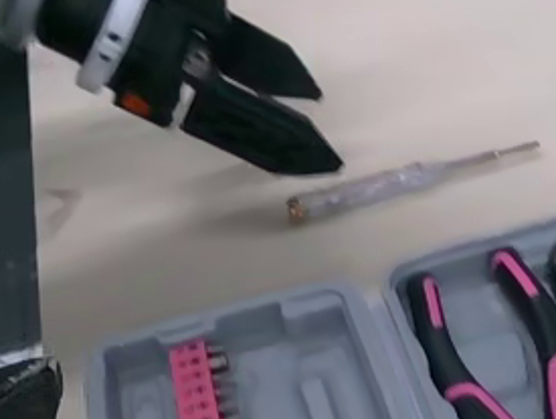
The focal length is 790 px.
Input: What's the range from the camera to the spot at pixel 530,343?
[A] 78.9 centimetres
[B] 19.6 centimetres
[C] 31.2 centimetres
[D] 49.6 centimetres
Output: C
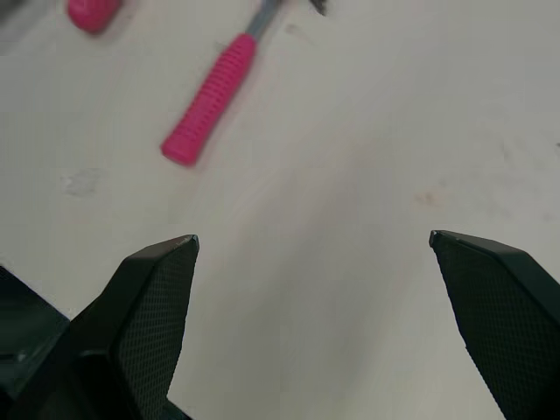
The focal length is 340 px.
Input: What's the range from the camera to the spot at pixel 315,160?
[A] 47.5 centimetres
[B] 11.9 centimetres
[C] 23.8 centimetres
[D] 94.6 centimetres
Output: C
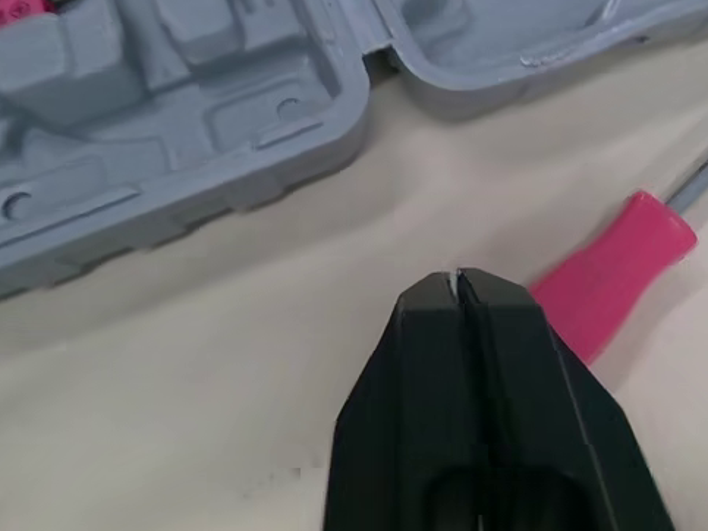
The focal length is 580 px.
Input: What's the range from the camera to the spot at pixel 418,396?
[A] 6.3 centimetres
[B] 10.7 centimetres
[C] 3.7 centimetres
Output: A
